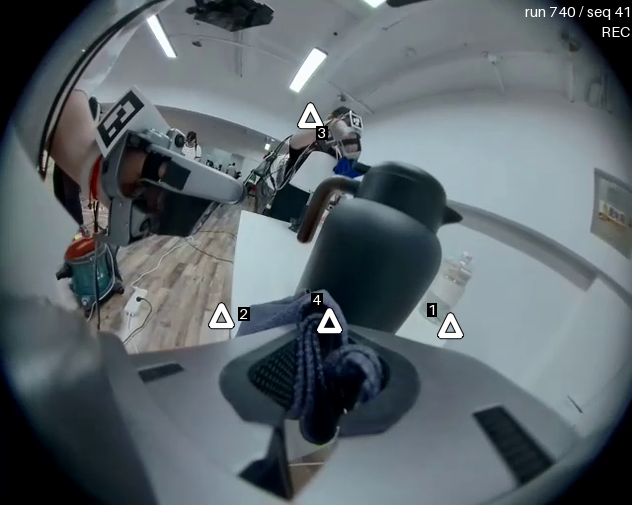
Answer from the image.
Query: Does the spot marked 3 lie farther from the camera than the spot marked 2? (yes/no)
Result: Yes
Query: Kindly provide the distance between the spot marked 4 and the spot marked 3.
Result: Approximately 4.976 m
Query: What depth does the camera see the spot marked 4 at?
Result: Approximately 0.090 m
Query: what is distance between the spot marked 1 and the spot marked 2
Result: Approximately 1.314 m
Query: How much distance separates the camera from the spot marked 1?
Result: Approximately 0.332 m
